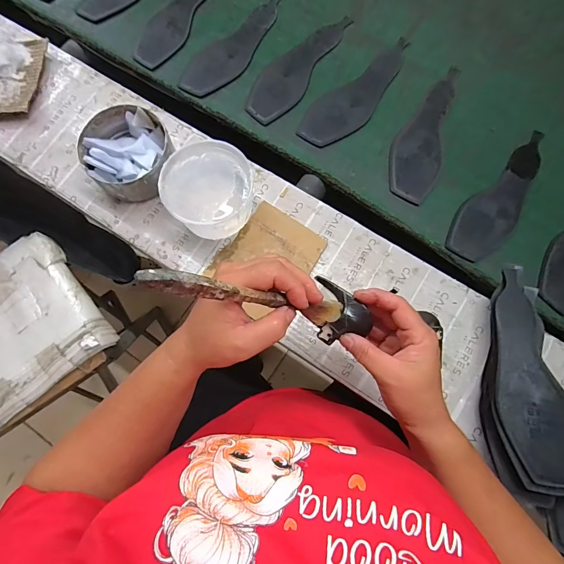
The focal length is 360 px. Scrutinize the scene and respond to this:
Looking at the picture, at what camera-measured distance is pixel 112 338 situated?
64.2 cm

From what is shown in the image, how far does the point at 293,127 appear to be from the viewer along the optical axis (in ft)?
1.844

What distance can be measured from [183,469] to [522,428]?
35.6 centimetres

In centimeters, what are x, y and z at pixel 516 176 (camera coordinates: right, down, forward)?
(35.1, -15.6, 54.4)

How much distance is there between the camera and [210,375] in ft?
2.456

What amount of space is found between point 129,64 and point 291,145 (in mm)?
310

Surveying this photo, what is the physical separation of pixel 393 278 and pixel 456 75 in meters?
0.364

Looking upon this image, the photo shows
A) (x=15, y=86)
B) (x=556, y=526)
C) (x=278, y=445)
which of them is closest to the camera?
(x=278, y=445)

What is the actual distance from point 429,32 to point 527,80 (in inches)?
6.85

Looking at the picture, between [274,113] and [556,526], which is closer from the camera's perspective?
[556,526]

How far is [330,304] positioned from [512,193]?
40.0cm

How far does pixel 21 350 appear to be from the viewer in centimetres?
62.1

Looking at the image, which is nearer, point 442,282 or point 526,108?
point 442,282

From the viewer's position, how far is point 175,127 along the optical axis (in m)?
0.549

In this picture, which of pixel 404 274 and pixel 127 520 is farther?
pixel 404 274

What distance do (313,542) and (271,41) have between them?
26.88 inches

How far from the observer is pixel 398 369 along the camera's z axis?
0.970ft

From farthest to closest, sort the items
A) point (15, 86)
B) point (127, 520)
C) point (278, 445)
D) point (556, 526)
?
1. point (15, 86)
2. point (556, 526)
3. point (278, 445)
4. point (127, 520)

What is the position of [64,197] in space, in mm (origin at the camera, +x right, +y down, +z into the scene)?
(-319, -122, 532)

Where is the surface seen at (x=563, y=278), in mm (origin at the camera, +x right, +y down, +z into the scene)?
(404, -3, 511)

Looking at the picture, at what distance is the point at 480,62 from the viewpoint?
1.950 ft

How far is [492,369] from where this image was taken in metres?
0.408

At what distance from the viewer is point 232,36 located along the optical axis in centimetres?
62.0
